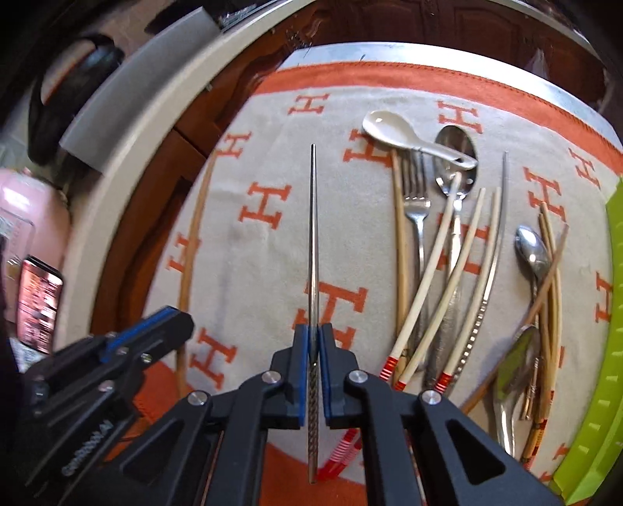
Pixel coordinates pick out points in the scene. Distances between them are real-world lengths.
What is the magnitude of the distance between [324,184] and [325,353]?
14.7cm

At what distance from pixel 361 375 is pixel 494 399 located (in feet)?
0.381

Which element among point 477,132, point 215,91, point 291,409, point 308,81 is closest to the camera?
point 291,409

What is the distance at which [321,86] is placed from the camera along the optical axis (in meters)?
0.243

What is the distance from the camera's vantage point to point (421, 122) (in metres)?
0.182

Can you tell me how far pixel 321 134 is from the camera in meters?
0.215

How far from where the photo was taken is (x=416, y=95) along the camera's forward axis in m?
0.193

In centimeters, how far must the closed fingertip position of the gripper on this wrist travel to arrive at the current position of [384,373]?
5.5

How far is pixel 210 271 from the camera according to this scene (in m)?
0.211

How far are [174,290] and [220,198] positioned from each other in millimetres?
111

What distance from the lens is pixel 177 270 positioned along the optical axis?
22.9 centimetres

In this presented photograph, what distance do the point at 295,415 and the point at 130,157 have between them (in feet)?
1.033

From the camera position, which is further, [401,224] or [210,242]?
[210,242]

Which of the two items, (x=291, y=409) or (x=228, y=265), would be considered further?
(x=228, y=265)

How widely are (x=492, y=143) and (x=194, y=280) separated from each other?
0.320m

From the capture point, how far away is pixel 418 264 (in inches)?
6.01

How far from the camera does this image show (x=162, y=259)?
245 millimetres

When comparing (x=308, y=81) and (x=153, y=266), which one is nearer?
(x=308, y=81)

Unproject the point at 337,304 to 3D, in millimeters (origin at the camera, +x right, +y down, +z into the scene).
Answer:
(17, 25, 164)

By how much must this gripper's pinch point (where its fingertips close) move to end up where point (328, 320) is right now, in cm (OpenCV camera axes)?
(1.0, 0.0, 3.4)

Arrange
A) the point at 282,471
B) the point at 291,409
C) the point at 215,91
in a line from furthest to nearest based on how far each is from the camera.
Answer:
the point at 215,91 → the point at 282,471 → the point at 291,409

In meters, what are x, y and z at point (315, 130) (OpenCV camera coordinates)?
(0.003, -0.145, 0.219)

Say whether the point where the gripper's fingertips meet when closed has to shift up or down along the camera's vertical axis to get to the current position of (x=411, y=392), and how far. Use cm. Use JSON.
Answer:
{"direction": "down", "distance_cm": 4.4}

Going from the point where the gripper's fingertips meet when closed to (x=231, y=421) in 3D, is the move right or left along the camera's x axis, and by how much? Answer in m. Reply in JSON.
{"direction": "left", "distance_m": 0.025}

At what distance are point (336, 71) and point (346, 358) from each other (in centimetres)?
34.6

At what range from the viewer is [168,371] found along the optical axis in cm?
20.1

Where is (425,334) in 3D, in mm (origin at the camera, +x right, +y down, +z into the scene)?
(74, 43, 139)
